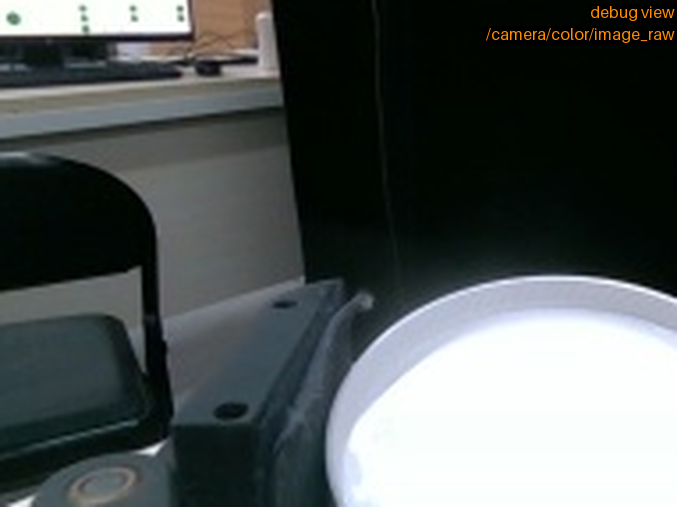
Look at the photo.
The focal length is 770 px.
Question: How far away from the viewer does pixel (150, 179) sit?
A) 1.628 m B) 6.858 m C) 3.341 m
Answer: A

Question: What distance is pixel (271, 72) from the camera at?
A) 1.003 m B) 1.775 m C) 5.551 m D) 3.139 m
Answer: B

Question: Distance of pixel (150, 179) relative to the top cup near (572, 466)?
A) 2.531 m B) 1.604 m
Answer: B

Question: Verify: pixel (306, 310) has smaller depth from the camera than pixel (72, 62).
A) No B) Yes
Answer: B

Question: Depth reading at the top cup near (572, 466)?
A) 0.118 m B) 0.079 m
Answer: B

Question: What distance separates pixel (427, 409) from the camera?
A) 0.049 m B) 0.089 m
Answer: B

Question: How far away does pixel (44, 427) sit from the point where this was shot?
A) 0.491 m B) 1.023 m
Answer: B

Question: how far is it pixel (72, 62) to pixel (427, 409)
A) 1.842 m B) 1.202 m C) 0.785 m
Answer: A

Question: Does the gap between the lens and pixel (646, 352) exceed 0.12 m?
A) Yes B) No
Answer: B

